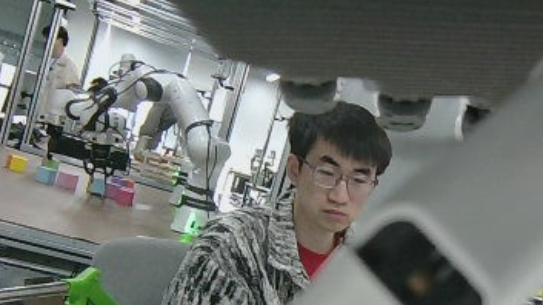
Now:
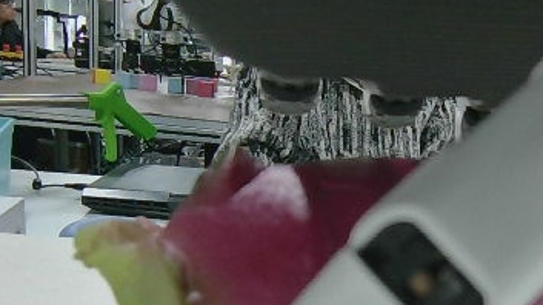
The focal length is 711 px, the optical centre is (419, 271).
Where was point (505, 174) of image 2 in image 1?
moved
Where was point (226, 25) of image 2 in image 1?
on the gripper
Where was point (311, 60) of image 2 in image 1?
on the gripper
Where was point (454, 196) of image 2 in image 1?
moved
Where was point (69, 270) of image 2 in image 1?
out of view
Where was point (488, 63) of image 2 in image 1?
on the gripper
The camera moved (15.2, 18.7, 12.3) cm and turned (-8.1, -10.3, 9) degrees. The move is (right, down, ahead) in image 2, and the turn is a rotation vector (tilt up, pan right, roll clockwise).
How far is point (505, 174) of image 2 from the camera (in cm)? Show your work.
In image 1: it moved, so can't triangulate
Depth by eye ≈ 7.2 cm
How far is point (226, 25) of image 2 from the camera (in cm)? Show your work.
In image 1: it moves with the camera, so can't triangulate
Depth by eye ≈ 8.6 cm
